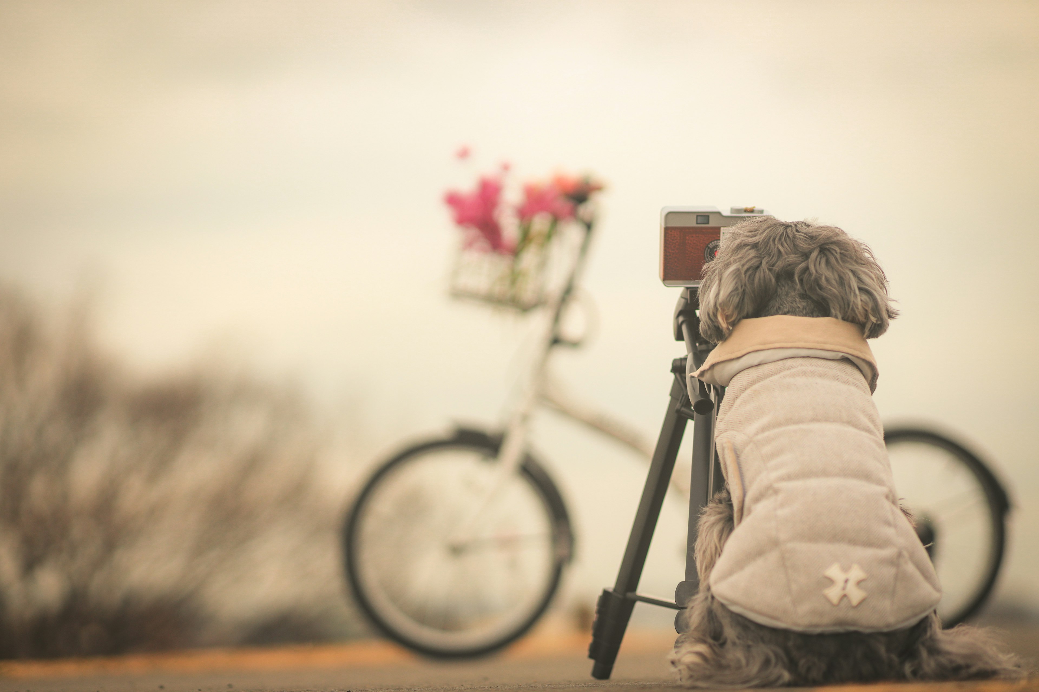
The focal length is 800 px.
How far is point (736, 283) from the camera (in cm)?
70.0
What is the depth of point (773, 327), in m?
0.68
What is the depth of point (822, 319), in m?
0.68
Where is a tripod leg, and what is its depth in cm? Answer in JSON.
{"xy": [638, 543], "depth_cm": 84.2}
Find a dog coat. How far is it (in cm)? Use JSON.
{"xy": [812, 483], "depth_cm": 61.9}
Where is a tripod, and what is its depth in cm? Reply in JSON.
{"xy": [657, 486], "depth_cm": 84.3}
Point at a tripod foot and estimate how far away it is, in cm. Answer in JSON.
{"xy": [608, 631], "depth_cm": 85.2}
